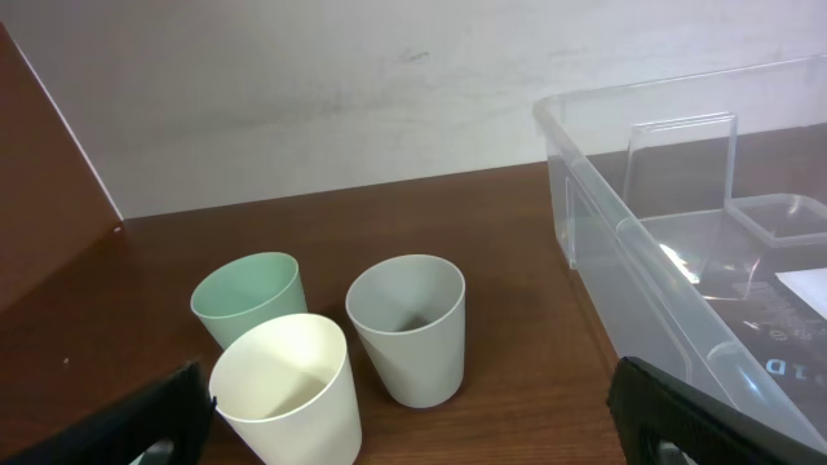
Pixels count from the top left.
Query: Cutting the photo along a vertical line between the mint-green cup at (251, 292) and the white cup at (406, 295), which half, right or left, would the mint-green cup at (251, 292) end up in?
Result: left
Query: Would pulling the mint-green cup at (251, 292) toward the white cup at (406, 295) mean dragging it to the right in the image?
Result: yes
Query: Suppose a sheet of paper hides the photo's left half. Would most of the container at (688, 155) be hidden?
Result: no
